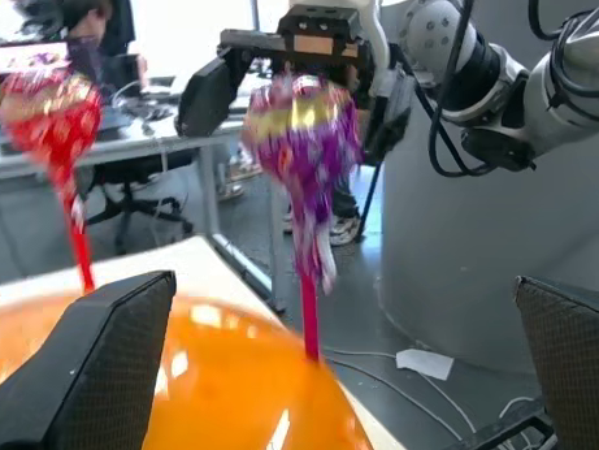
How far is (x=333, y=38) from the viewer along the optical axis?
0.885 feet

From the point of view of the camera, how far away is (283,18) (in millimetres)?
274

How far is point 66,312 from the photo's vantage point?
0.078m

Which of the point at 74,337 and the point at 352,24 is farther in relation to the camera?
the point at 352,24

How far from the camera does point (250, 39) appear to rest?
28.3 centimetres

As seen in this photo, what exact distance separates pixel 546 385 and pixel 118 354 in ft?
0.242

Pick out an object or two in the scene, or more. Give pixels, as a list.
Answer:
- purple lollipop (303,124)

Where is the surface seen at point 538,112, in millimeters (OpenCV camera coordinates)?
(169, -80, 359)

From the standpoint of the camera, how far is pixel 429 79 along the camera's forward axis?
1.200 feet

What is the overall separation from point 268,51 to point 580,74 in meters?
0.193

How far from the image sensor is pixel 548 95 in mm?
344

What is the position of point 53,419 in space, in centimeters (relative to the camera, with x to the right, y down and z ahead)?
(-2.8, 2.2, 5.7)

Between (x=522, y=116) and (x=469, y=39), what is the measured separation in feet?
0.242

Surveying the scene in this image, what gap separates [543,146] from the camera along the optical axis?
1.253 ft

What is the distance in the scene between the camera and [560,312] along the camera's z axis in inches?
3.35
